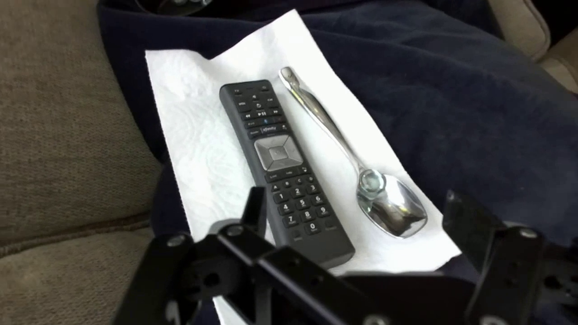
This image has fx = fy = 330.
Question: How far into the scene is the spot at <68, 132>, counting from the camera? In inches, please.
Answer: about 12.1 in

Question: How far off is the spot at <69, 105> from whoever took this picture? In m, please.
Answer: about 0.314 m

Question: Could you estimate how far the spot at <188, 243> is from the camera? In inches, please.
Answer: about 4.2 in

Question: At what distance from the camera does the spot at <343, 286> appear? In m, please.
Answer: about 0.080 m

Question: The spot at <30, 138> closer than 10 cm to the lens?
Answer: no

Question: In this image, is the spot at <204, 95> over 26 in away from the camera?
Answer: no

